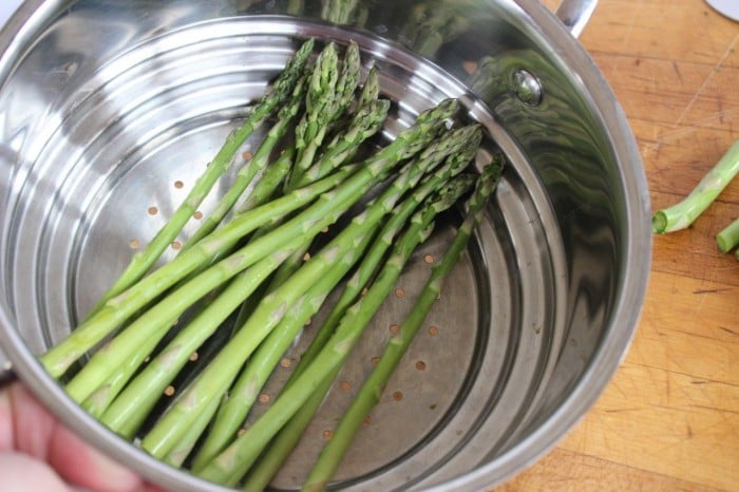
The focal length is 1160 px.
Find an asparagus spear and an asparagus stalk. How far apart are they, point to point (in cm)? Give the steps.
Asparagus spear: pixel (256, 248), depth ≈ 40.4 cm
Asparagus stalk: pixel (294, 294), depth ≈ 40.5 cm
Difference in the image plane ≈ 2.1 cm
Depth difference = 40.5 − 40.4 = 0.1 cm
Total distance = √(difference in the image plane² + depth difference²) = √(2.1² + 0.1²) = 2.1 cm
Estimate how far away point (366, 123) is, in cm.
45.6
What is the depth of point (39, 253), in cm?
42.7
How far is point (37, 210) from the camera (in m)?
0.434
